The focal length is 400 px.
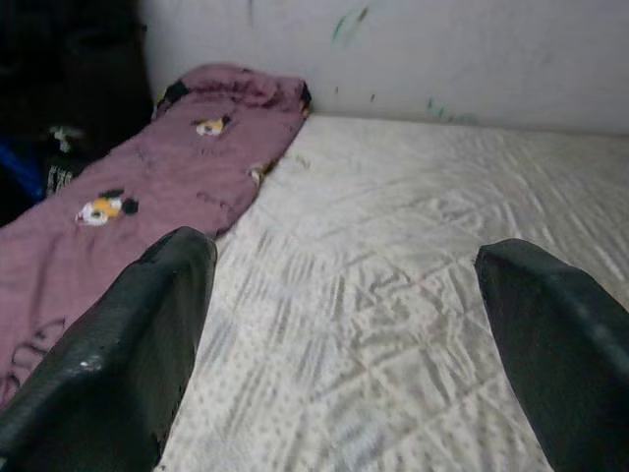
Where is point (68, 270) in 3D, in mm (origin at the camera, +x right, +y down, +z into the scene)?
(-399, 64, 650)

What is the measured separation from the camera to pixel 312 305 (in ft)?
2.039

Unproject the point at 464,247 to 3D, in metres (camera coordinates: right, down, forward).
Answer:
(0.282, 0.030, 0.746)

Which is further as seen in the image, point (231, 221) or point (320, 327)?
point (231, 221)

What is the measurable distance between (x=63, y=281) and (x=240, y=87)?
0.862m

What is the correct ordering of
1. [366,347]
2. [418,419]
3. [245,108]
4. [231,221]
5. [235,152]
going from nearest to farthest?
[418,419]
[366,347]
[231,221]
[235,152]
[245,108]

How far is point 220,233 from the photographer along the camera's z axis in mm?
770

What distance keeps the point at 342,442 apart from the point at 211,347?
0.716ft

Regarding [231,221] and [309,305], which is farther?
[231,221]

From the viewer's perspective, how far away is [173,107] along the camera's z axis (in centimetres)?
128.9

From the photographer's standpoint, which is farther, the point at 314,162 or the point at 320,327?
the point at 314,162

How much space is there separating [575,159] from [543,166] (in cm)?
11.4

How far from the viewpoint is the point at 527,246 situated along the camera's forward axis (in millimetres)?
94

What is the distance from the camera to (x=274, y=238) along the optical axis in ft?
2.514

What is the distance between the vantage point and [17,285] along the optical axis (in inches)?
24.32

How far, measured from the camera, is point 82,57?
1066 mm

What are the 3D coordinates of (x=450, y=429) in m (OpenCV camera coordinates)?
(0.158, 0.228, 0.460)

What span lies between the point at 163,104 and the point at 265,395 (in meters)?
1.142

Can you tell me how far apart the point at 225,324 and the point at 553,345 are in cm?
55.9

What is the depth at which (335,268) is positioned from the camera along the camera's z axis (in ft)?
2.274

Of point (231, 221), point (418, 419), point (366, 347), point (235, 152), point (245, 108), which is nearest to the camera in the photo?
point (418, 419)

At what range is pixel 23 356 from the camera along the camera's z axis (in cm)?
50.4
